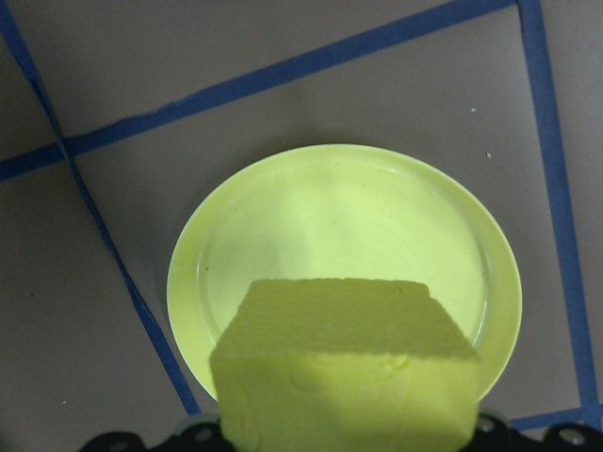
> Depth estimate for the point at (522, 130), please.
21 centimeters
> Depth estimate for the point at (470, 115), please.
21 centimeters
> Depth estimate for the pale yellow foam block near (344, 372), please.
9 centimeters
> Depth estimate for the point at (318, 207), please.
23 centimeters
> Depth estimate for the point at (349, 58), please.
21 centimeters
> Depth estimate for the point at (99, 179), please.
24 centimeters
